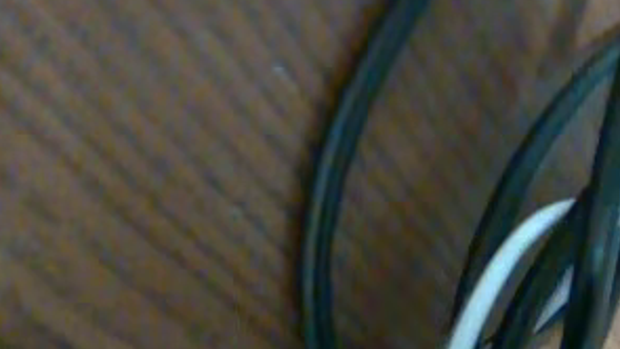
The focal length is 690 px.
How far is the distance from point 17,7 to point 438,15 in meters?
0.051

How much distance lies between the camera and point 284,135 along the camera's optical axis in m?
0.087

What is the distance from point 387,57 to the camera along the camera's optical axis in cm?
8.8

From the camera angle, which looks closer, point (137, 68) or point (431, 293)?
point (137, 68)

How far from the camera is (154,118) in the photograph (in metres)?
0.079

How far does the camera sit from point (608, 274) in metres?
0.089

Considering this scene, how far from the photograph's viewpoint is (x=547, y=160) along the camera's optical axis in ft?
0.354

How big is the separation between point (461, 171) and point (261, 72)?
3.5 cm

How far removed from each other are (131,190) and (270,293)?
23 mm

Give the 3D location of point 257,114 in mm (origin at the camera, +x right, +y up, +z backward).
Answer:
(-6, 7, -85)

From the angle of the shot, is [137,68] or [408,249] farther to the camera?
[408,249]

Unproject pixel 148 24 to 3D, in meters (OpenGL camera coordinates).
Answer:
(-0.017, 0.016, -0.077)

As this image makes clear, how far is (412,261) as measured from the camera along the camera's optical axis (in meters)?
0.101

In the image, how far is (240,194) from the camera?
8.6 cm

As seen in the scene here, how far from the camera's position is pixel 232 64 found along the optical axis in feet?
0.268

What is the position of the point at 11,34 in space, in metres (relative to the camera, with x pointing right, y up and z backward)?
(-0.029, 0.013, -0.071)

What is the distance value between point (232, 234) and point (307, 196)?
0.036 feet

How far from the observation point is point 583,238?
0.296 feet

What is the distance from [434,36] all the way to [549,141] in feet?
0.084

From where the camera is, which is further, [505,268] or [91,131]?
[505,268]

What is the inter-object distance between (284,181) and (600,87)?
5.7 centimetres
